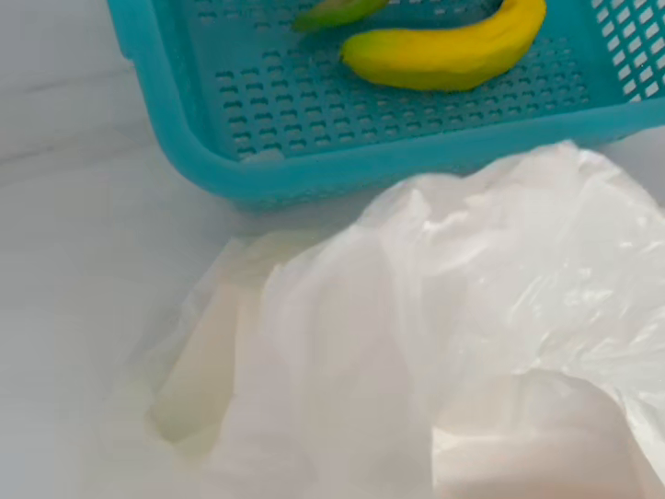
From where the picture was taken, pixel (437, 107) is about 16.1 inches away.
The vector from pixel (129, 97) to pixel (437, 107) has a length of 7.2 inches.
Of pixel (140, 213) and pixel (102, 487), the shallower in depth is pixel (102, 487).
The depth of pixel (48, 56) is 14.4 inches.
Pixel (593, 321) sits 6.9 inches from the camera.
The z-distance from the camera to pixel (618, 310) is 6.9 inches.
As far as I can tell, pixel (129, 97) is 14.4 inches from the camera.
The distance separating pixel (48, 56) and pixel (102, 487) is roughly 8.4 inches.
